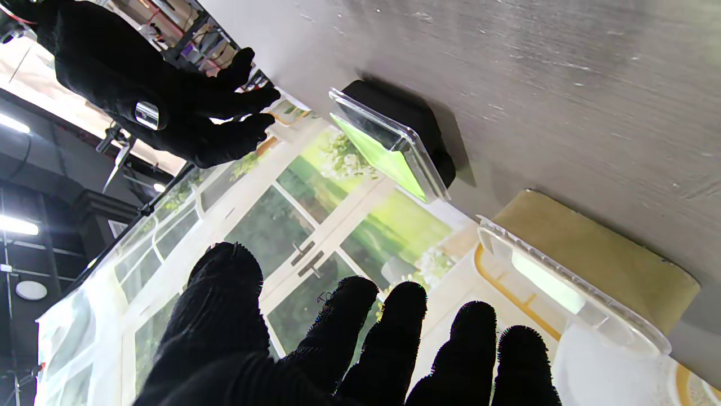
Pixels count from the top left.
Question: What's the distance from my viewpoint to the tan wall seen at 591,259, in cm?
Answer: It's 24.4 cm away.

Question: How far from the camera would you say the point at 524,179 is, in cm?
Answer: The point at 524,179 sits about 29.2 cm away.

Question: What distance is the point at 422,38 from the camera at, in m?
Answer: About 0.228 m from the camera.

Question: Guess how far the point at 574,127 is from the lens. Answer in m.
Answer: It's 0.186 m away.

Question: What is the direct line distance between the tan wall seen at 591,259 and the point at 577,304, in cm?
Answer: 5.4 cm or so.

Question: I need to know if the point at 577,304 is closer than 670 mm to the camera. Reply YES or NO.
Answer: YES.

